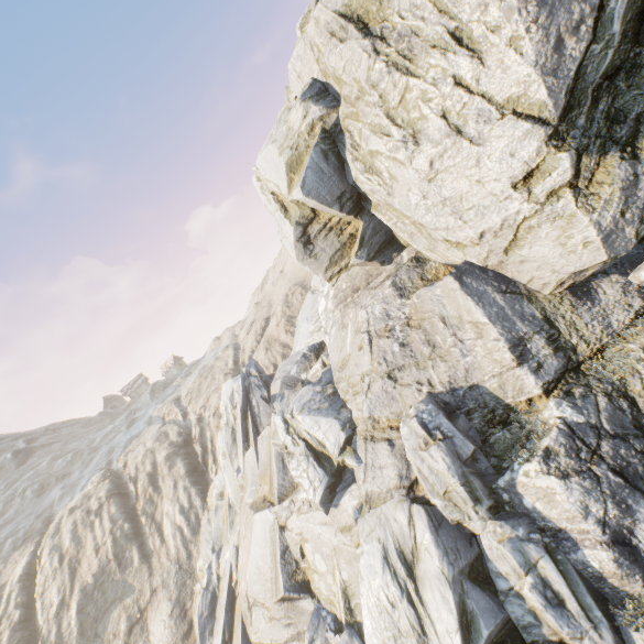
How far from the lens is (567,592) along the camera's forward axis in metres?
9.94

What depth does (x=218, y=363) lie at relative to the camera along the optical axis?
49020 mm

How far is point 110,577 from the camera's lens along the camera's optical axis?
2799cm

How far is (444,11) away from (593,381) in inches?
471

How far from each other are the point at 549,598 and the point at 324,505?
9.12 meters

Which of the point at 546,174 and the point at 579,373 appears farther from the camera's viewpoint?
the point at 579,373

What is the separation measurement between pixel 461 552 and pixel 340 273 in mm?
13799

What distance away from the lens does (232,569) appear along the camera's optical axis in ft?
71.6

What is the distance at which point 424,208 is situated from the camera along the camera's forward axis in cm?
1319

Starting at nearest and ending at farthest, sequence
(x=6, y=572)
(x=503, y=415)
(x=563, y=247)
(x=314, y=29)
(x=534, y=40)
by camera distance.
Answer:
(x=534, y=40)
(x=563, y=247)
(x=503, y=415)
(x=314, y=29)
(x=6, y=572)

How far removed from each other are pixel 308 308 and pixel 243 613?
68.1ft

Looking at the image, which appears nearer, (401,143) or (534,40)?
(534,40)

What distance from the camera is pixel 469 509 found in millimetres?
11836

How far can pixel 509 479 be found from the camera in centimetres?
1164

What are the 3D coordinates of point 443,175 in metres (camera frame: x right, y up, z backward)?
(4.20, 5.12, -12.17)

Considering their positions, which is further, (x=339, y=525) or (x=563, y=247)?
(x=339, y=525)

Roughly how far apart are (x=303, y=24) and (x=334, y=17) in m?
2.89

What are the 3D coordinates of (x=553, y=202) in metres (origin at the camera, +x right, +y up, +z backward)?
(6.75, 3.53, -10.30)

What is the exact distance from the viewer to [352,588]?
15.2 meters

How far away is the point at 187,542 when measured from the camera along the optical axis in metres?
27.1

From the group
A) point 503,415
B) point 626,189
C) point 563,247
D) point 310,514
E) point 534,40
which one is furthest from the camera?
point 310,514

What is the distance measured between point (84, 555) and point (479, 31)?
4321 centimetres

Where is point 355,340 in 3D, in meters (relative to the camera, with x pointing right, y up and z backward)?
(1.64, -0.89, -17.66)
